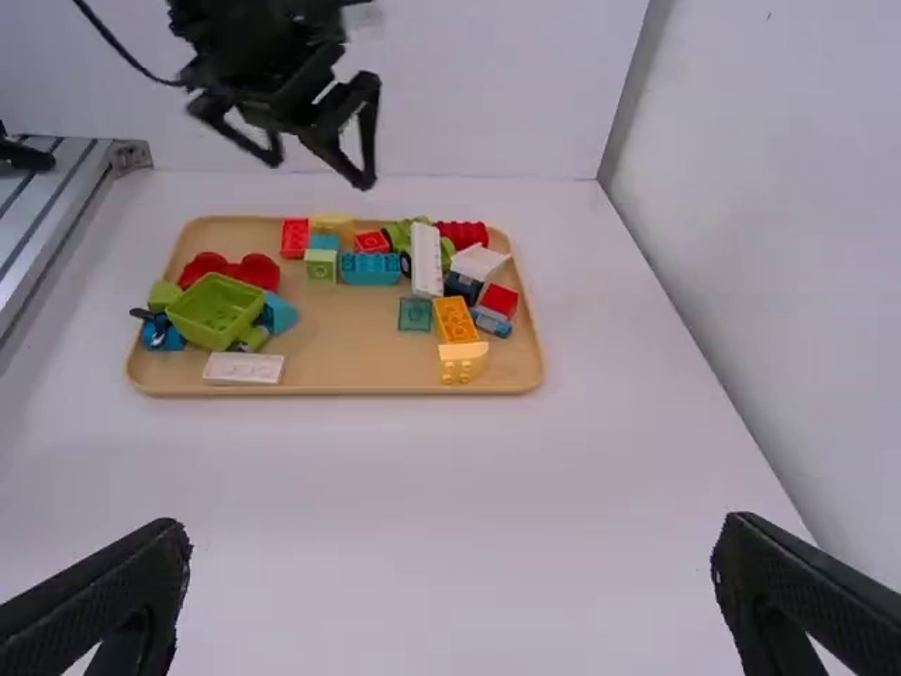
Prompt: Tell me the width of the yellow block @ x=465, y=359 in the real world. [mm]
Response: ~41 millimeters

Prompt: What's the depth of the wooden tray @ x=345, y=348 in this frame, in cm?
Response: ~53.3 centimeters

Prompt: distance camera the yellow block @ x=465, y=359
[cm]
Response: ~50.0 centimeters

